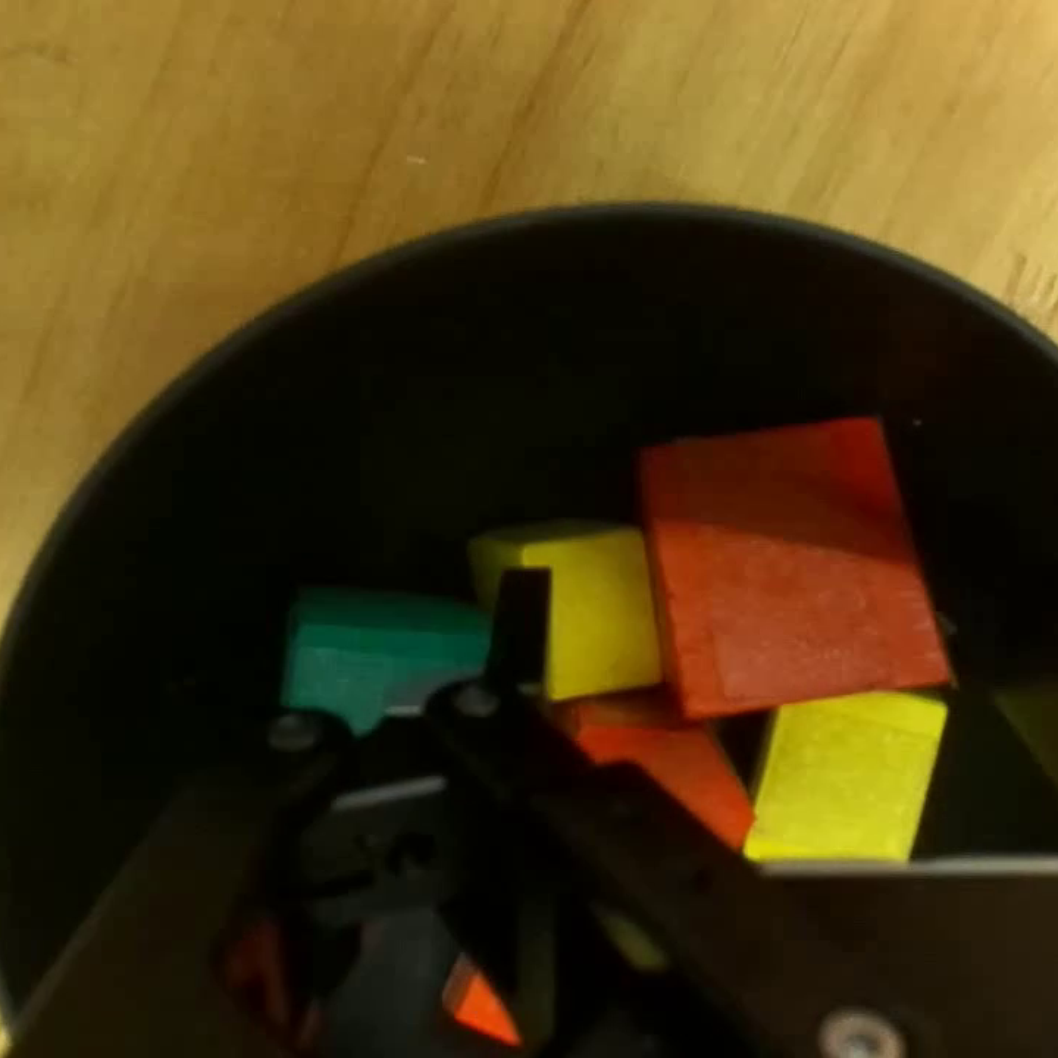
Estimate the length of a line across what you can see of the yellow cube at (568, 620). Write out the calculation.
Actual span: about 2.9 cm
Endpoints: (552, 522), (581, 695)
Apparent span = sqrt((581 - 552)^2 + (695 - 522)^2) = 175 px
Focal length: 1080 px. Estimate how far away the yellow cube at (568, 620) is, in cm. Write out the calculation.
Distance from the camera = focal length * actual span / apparent span = 1080 * 2.9 / 175 = 17.9 cm
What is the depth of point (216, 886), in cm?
9.0
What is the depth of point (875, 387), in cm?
16.6
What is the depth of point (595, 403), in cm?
18.0
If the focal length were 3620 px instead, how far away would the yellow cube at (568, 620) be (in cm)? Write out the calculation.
Distance from the camera = focal length * actual span / apparent span = 3620 * 2.9 / 175 = 60.0 cm
